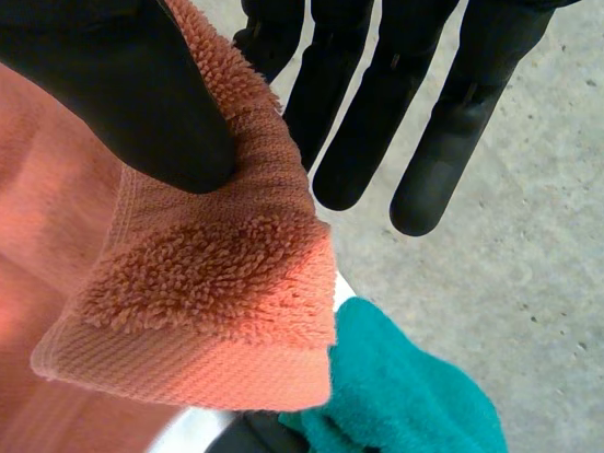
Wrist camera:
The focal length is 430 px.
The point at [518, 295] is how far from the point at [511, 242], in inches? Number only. 3.3
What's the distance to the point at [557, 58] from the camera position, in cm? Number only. 58.0
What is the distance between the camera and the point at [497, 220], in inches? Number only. 25.6
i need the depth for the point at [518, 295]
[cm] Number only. 66.3
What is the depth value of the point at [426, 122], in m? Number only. 0.650
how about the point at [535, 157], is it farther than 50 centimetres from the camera yes
